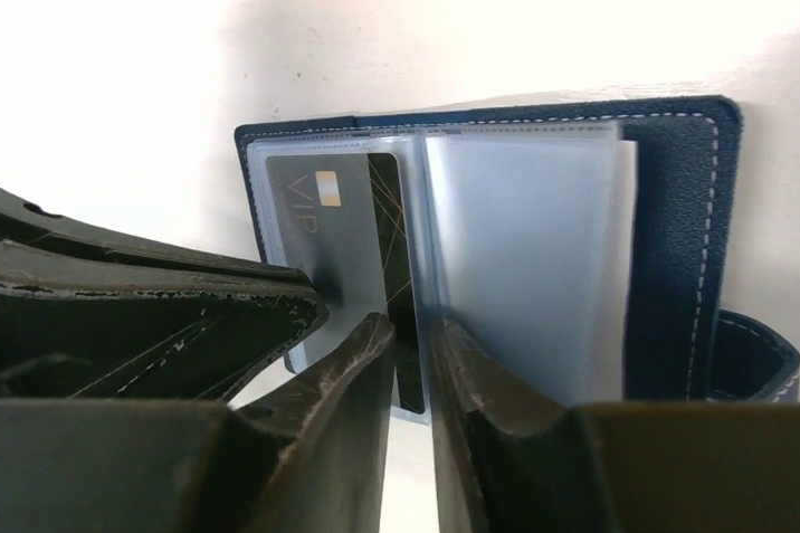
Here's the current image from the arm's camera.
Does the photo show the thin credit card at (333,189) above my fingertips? Yes.
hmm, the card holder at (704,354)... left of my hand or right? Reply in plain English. To line up with the card holder at (704,354), the gripper must shift right.
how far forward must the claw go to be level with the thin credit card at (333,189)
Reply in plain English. In the gripper's forward direction, the gap from the tips to the thin credit card at (333,189) measures 0.034 m.
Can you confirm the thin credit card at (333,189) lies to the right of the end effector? No
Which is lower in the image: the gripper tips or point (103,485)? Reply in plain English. Point (103,485) is lower in the image.
